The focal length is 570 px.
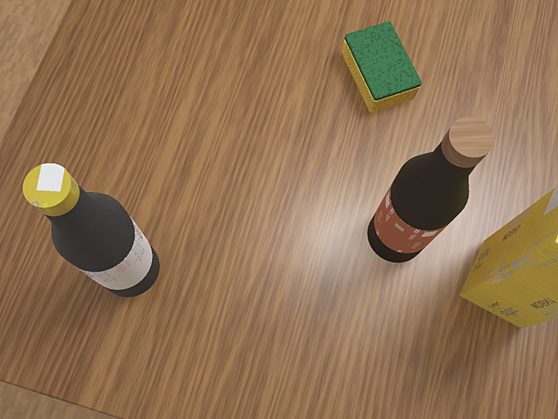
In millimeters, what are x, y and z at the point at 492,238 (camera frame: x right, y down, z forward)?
(211, 29, 561)

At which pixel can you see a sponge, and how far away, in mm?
[380, 66], 620 mm

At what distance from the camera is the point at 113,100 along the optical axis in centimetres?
63.8

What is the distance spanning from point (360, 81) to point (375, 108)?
0.034 metres

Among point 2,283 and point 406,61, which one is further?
point 406,61

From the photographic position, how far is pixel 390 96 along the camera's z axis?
61.3 cm

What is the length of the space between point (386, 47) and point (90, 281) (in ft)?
1.317

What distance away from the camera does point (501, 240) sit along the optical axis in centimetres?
52.5

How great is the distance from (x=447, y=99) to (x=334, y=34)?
15.2 centimetres

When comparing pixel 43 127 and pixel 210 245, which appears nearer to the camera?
pixel 210 245

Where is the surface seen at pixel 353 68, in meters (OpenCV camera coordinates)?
(0.084, -0.159, 0.641)

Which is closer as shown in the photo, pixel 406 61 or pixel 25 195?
pixel 25 195

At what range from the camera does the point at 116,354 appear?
0.549 m

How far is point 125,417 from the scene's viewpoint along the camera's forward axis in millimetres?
531

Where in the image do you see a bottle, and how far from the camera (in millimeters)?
(93,232), 411 millimeters

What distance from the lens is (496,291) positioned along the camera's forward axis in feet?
1.687

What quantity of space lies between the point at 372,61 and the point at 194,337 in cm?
34.8

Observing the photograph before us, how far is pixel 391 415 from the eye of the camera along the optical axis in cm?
53.6

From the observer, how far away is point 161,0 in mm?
682
